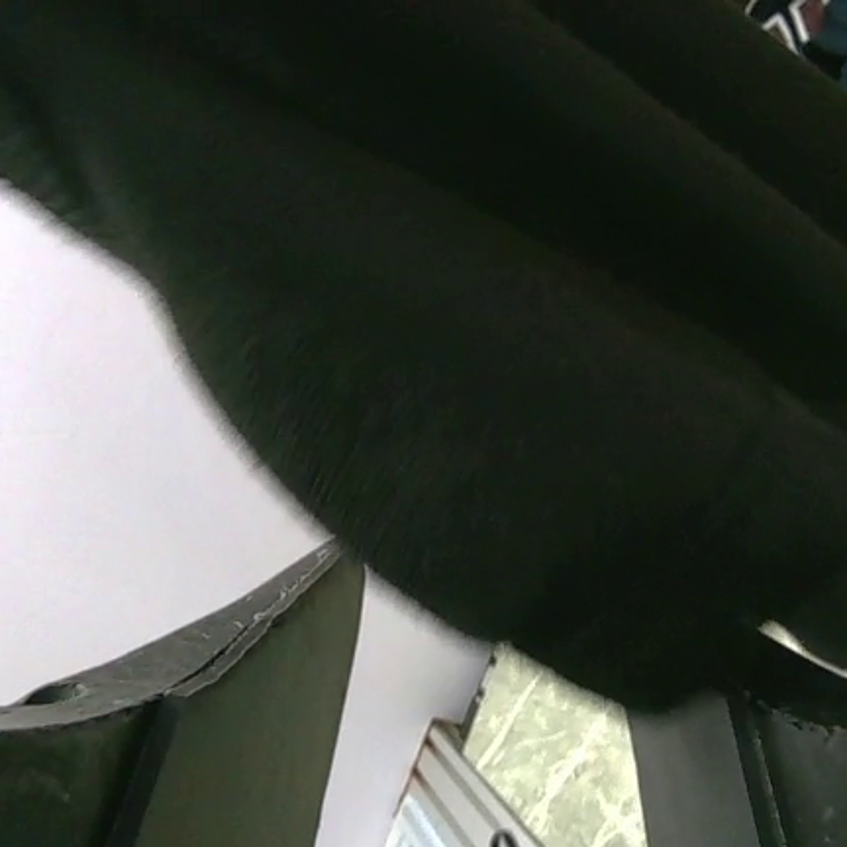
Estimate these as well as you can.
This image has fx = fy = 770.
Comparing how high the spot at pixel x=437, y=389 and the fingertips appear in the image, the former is higher.
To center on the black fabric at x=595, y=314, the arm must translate right.
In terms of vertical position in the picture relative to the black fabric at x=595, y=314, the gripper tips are further down.
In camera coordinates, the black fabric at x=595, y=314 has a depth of 7.5 centimetres.
